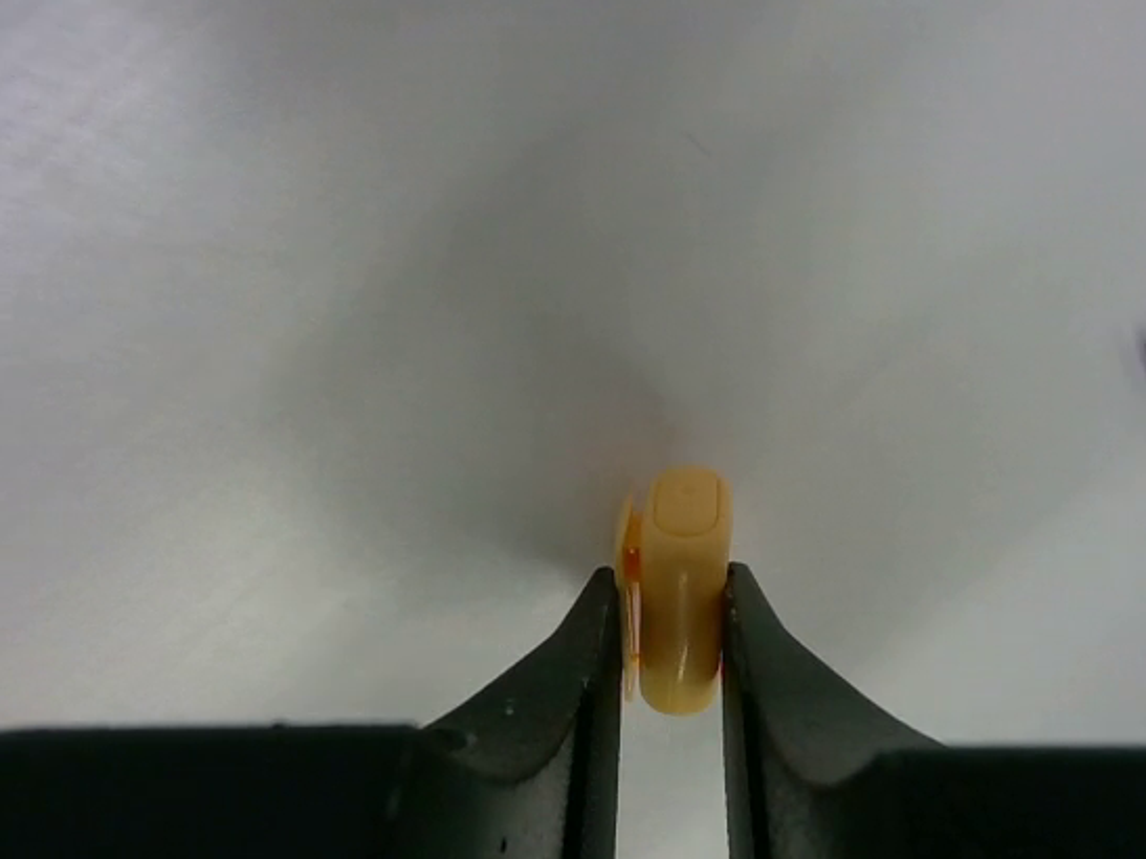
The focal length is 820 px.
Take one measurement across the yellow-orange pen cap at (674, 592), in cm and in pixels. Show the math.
Actual span ≈ 4.2 cm
Endpoints: (674, 468), (674, 715)
Apparent span = 715 - 468 = 247 px
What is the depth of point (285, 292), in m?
0.11
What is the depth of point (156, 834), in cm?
3.2
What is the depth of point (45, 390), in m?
0.11
